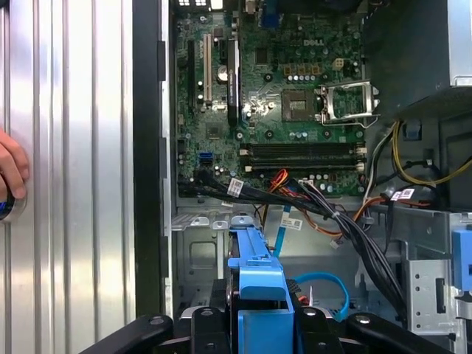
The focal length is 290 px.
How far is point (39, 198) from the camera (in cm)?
39.3
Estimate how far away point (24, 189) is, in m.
0.379
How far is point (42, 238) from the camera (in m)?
0.392
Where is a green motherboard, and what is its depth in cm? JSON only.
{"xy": [310, 51], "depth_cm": 37.7}
